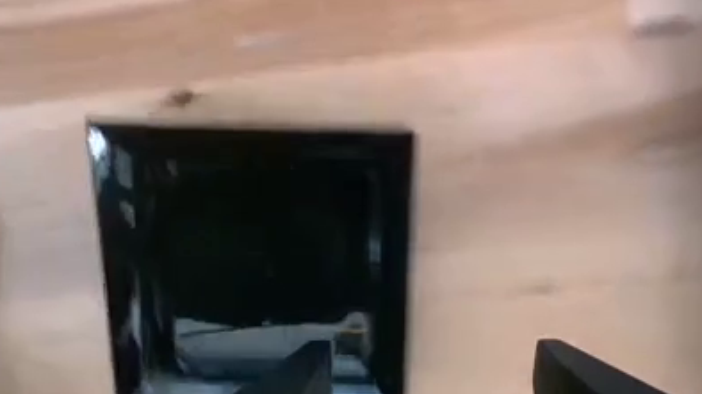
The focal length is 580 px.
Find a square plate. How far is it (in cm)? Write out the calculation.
Pixel: (261, 271)
Opposite edges: (103, 269), (406, 278)
Apparent size = √((406 − 103)² + (278 − 269)²) = 303 px
Physical size ≈ 7.0 cm
Depth = focal length × physical size / apparent size = 580 × 7.0 / 303 = 13.4 cm
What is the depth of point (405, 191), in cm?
12.9
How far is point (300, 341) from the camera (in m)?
0.137
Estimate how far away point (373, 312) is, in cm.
13.6
